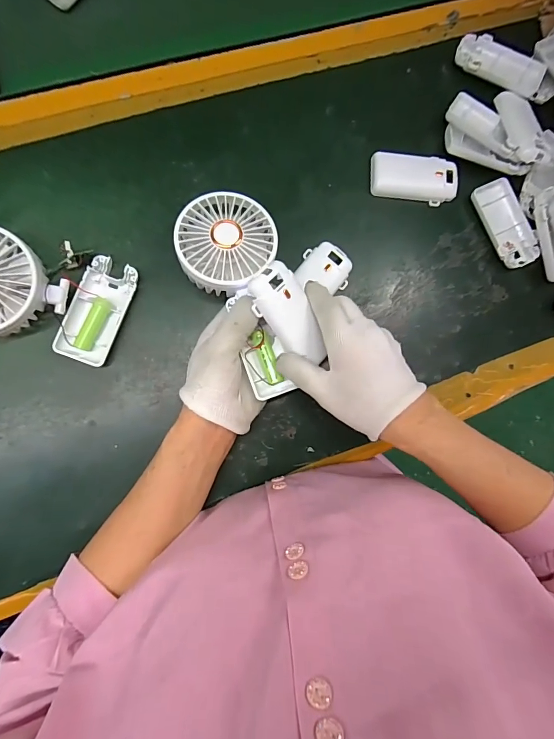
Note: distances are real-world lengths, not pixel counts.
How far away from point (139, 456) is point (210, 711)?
20.5 cm

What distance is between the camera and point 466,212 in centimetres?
42.2

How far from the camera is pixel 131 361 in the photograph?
0.358m

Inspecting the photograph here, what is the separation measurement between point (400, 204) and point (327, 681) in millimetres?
410

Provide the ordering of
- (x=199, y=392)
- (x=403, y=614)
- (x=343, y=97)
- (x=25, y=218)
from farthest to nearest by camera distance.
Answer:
(x=343, y=97) → (x=25, y=218) → (x=199, y=392) → (x=403, y=614)

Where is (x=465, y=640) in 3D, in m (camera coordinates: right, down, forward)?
(0.100, 0.143, 0.204)

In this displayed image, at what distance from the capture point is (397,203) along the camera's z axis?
16.16 inches

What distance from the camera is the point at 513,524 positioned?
0.303 meters

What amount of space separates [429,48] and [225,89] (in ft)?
0.766

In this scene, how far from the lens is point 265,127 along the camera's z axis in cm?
38.5

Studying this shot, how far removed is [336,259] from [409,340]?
114 mm

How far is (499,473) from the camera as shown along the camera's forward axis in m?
0.299

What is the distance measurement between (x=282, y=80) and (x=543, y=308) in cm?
36.9

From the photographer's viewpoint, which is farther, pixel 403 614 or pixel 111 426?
pixel 111 426

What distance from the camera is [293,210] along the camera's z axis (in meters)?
0.386

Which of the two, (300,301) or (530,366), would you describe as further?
(530,366)

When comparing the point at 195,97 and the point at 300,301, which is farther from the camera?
the point at 195,97

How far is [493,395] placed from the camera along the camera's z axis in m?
0.415

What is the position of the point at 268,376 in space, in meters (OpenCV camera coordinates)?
(-0.007, 0.006, 0.341)

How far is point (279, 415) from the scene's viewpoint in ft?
1.241

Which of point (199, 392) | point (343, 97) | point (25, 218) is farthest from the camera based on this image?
point (343, 97)

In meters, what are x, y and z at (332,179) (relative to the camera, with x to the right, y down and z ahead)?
(0.057, -0.196, 0.397)

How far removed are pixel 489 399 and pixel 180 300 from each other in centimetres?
33.7
